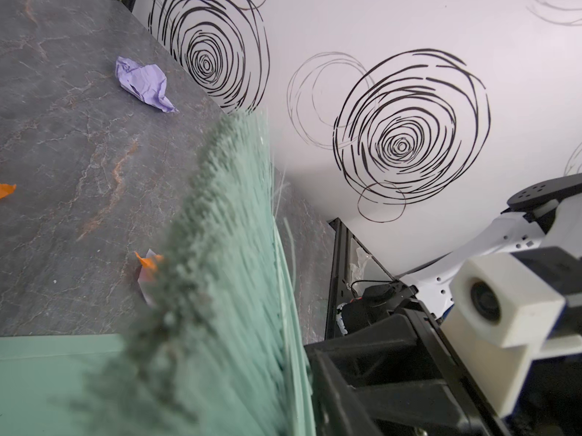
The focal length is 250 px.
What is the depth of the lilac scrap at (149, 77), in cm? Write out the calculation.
Actual size ≈ 6.5 cm
Opposite edges: (139, 99), (156, 65)
Size in the image = √((156 − 139)² + (99 − 65)²) = 38 px
Distance from the camera = focal length × actual size ÷ size in the image = 250 × 6.5 ÷ 38 = 42.8 cm
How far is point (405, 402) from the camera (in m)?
0.135
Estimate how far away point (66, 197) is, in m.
0.275
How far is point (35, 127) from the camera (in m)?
0.288
